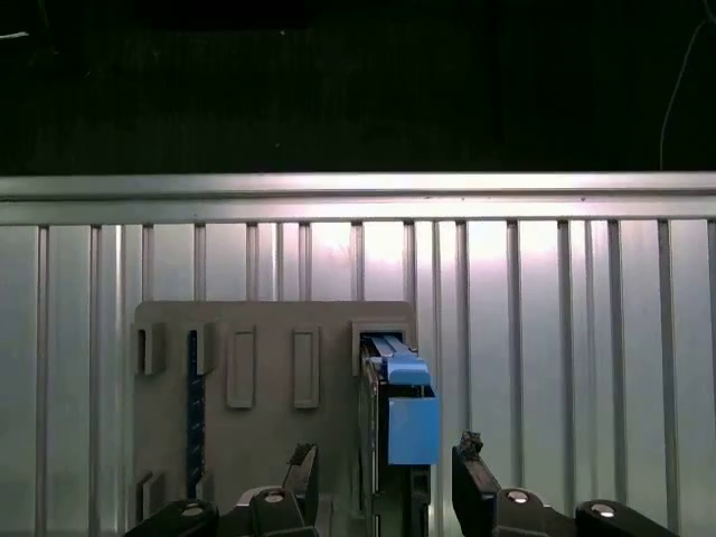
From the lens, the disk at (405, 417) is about 175 millimetres away.
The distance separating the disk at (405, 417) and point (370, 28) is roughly 1189 millimetres.
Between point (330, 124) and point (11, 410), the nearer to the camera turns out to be point (11, 410).
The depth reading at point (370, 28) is 1141 millimetres.
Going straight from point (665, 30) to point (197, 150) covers 1277 millimetres.
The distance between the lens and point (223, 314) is 322 millimetres.
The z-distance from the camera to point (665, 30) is 1172 millimetres.
